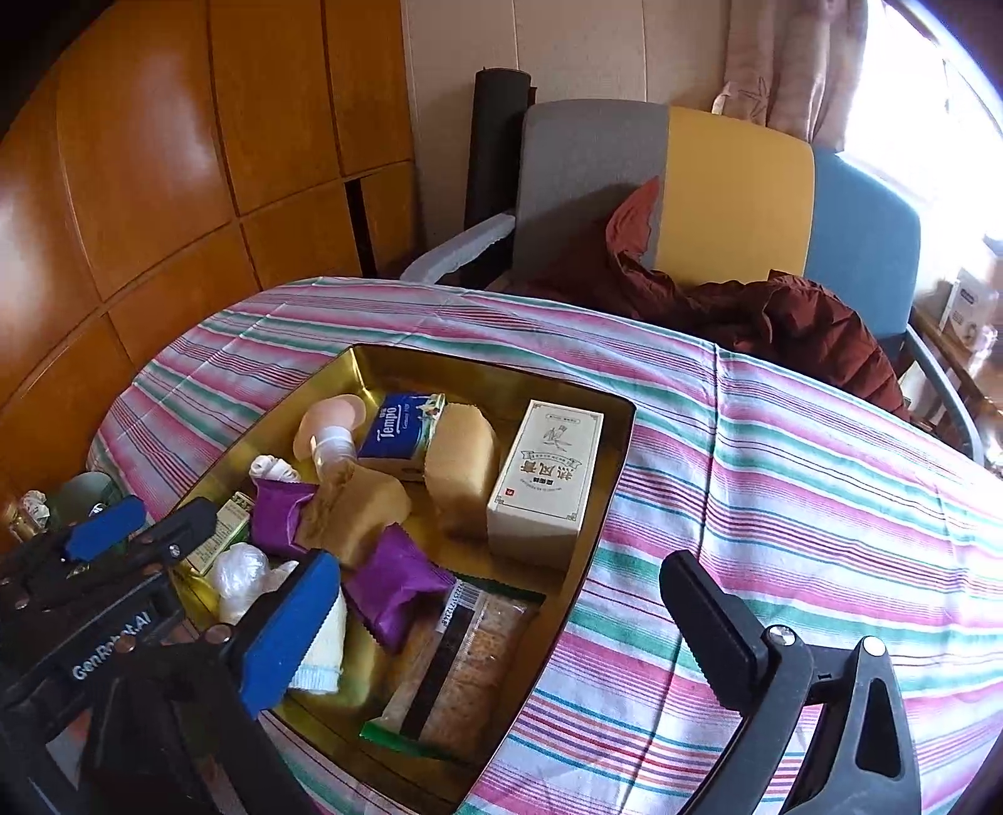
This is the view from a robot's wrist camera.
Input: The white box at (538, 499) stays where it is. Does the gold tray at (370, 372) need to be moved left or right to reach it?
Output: right
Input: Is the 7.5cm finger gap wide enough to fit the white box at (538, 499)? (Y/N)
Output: Y
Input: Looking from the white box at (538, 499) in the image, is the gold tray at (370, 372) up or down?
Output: up
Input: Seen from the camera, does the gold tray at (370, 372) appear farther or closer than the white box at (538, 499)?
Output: farther
